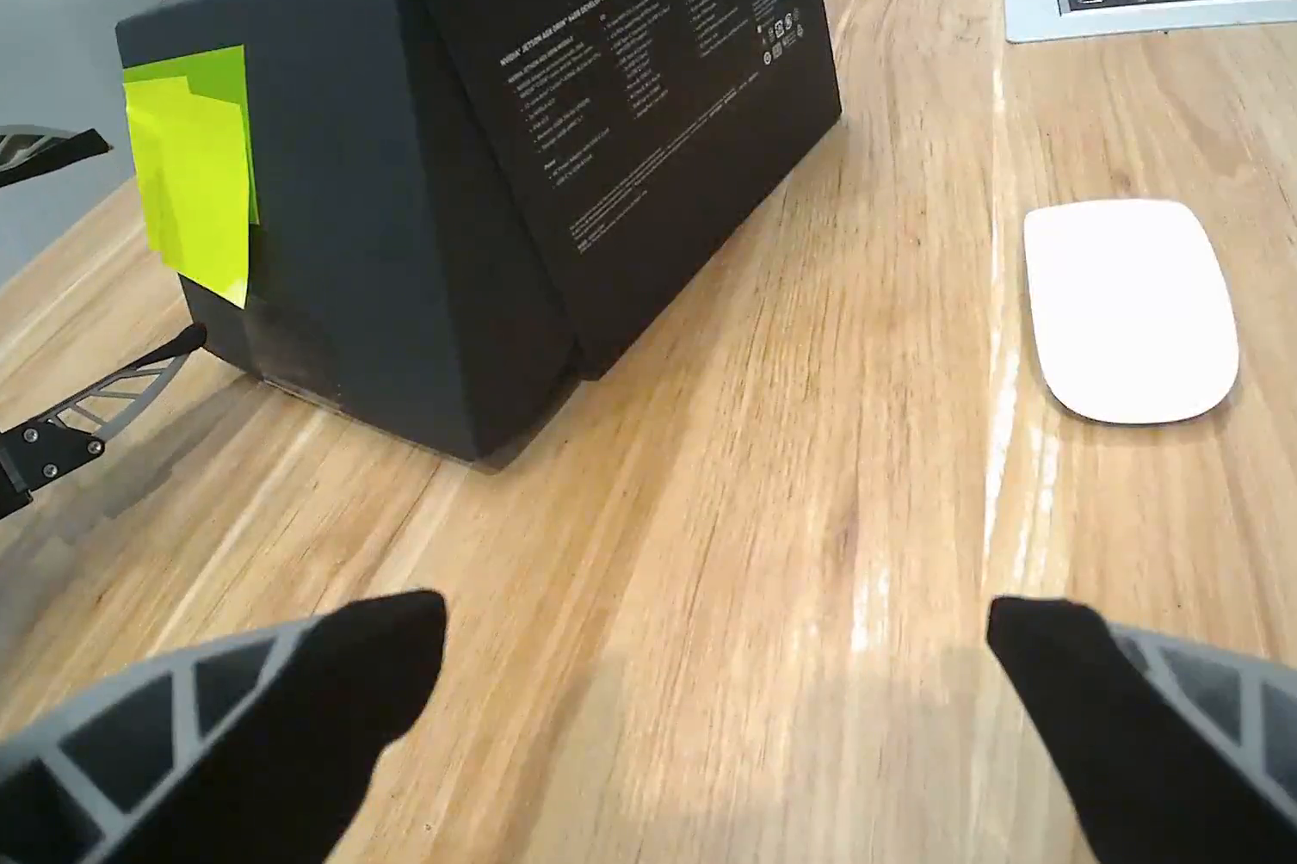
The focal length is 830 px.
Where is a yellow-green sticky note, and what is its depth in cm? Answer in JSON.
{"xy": [183, 108], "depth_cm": 30.6}
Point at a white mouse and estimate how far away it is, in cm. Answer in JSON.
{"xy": [1132, 315], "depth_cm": 24.9}
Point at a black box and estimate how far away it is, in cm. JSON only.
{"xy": [528, 89], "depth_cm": 25.3}
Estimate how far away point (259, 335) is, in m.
0.333
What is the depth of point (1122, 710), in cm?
7.9
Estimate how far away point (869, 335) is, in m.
0.288
